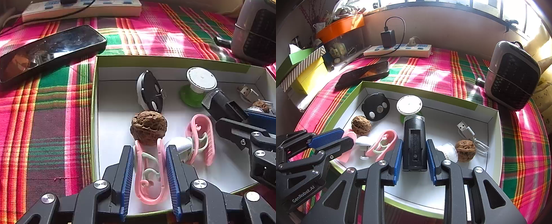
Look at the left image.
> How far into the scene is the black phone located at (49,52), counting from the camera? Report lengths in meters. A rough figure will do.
0.21 m
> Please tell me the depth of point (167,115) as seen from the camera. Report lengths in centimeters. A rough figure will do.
18 cm
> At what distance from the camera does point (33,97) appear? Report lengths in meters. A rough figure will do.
0.17 m
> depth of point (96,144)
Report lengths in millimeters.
135 mm
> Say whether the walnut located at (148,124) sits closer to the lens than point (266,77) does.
yes
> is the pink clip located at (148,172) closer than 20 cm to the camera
yes
